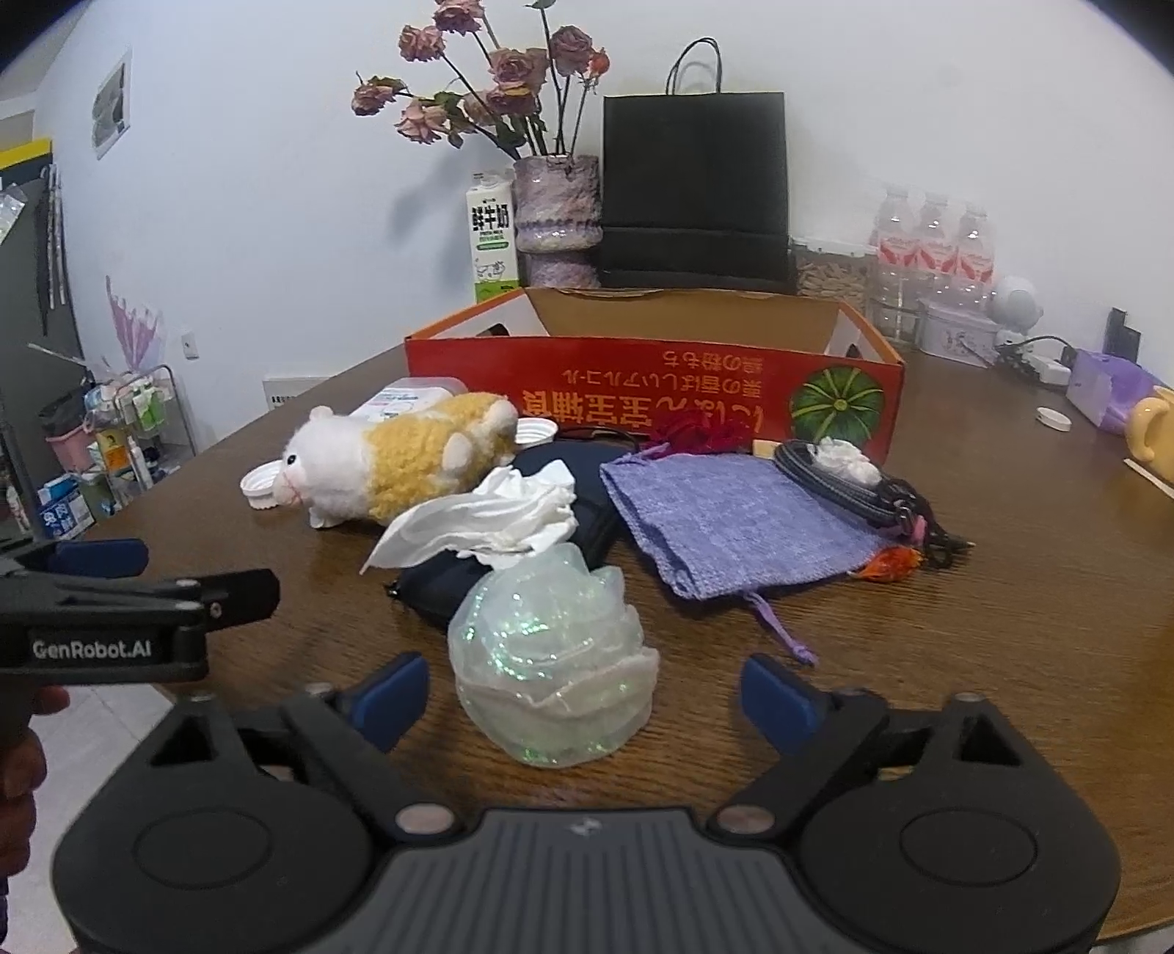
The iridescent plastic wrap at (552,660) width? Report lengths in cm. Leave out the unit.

5.6

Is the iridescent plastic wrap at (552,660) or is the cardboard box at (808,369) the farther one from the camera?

cardboard box

